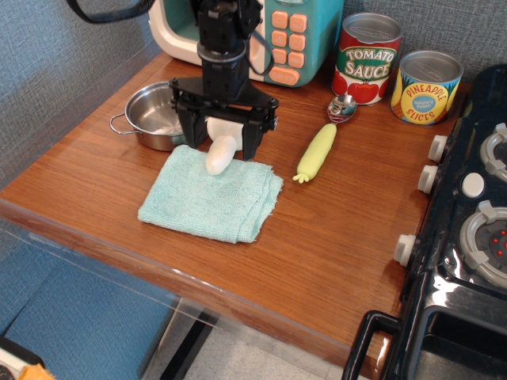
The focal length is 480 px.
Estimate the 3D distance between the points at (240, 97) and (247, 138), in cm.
3.7
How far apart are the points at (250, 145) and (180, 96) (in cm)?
8.0
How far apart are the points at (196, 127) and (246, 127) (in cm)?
5.8
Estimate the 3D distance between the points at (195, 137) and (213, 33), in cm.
11.6
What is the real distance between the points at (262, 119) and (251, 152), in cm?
3.5
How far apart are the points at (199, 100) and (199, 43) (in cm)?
6.3
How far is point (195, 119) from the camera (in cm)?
45.2
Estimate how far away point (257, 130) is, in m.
0.427
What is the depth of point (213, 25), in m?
0.372
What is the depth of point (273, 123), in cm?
42.9
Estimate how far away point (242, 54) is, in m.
0.390
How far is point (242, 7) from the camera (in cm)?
35.5
